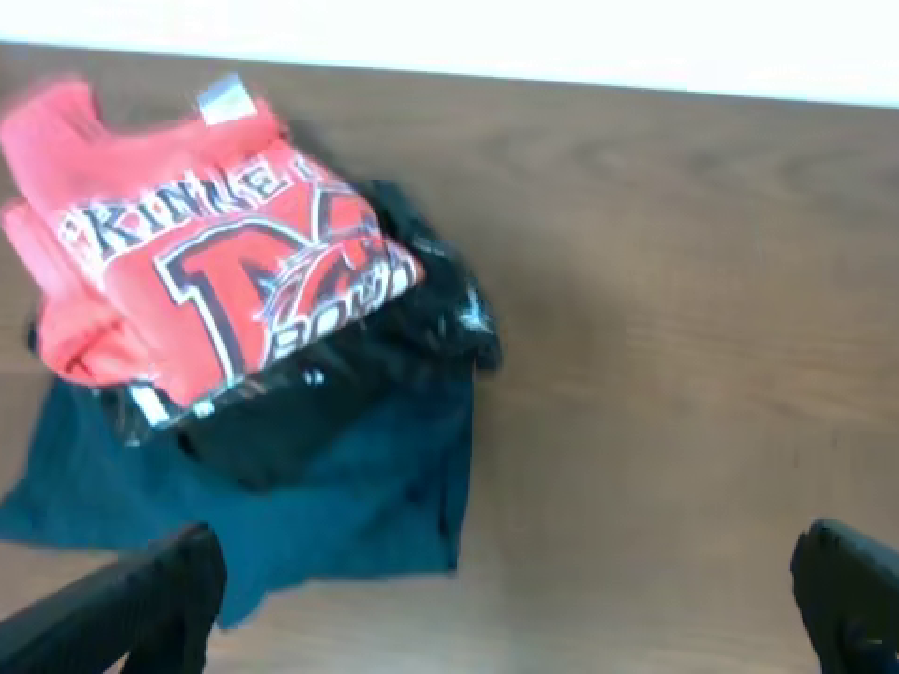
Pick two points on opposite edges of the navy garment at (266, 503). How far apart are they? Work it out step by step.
Physical span: about 31.0 cm
Endpoints: (2, 503), (465, 503)
Apparent span = 465 - 2 = 463 px
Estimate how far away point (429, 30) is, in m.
0.582
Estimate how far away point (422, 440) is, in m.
0.373
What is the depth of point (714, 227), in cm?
54.7
